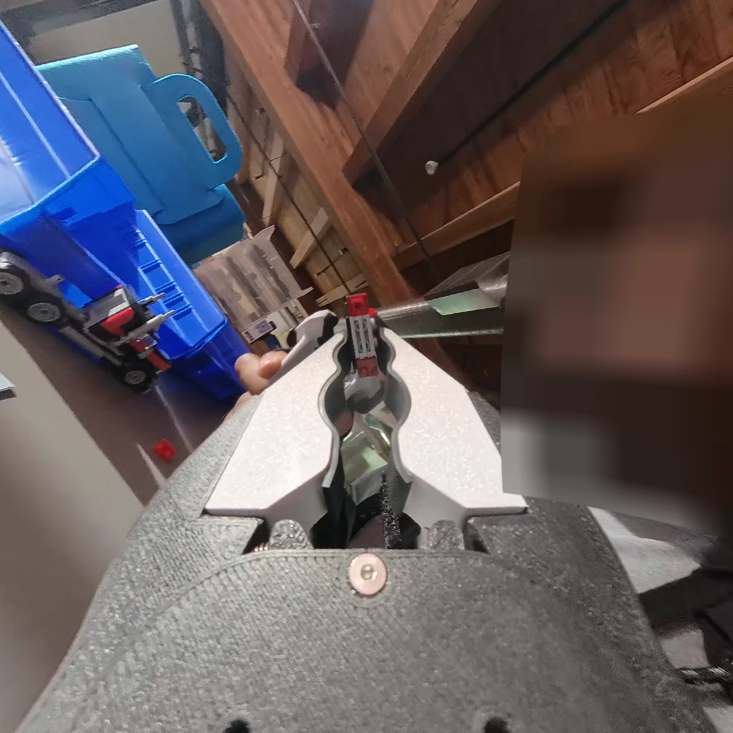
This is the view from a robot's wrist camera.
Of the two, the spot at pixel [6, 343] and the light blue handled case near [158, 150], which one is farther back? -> The light blue handled case near [158, 150]
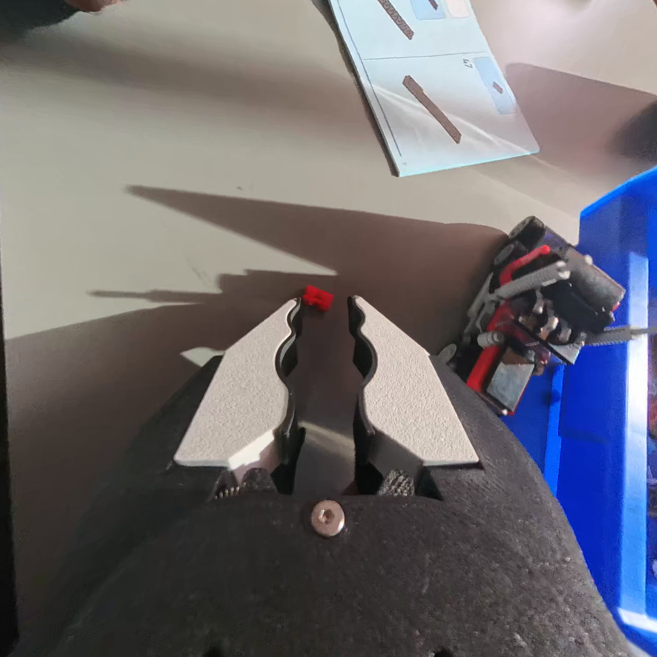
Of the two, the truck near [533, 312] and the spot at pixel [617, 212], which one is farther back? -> The spot at pixel [617, 212]
